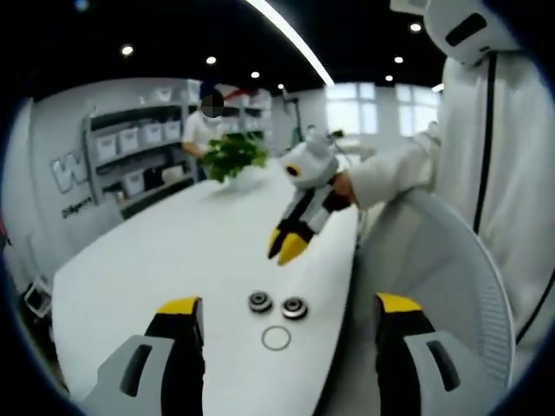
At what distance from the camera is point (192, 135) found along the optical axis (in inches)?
56.33

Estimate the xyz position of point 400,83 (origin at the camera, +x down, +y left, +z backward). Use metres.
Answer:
(-3.501, -3.141, -3.314)

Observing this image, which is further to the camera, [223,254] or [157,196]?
[157,196]

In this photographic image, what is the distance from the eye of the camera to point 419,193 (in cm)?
24.1

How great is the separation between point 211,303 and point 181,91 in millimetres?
2933

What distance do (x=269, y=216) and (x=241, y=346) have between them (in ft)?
1.50

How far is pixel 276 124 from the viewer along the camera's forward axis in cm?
506.5

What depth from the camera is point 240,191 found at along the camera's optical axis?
3.162ft

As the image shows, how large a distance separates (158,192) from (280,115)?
4087 millimetres

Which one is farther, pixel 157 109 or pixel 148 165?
pixel 148 165

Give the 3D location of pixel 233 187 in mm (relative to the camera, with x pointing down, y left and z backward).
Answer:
(-139, 275, -978)

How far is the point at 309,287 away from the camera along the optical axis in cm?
32.7

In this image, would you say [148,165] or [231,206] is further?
[148,165]

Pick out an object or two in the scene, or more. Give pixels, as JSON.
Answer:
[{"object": "loose black rubber ring", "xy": [275, 338]}]

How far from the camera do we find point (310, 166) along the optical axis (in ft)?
0.82

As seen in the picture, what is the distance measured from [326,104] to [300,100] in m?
0.78

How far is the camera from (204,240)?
0.53 m

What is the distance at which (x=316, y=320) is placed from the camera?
0.26 meters
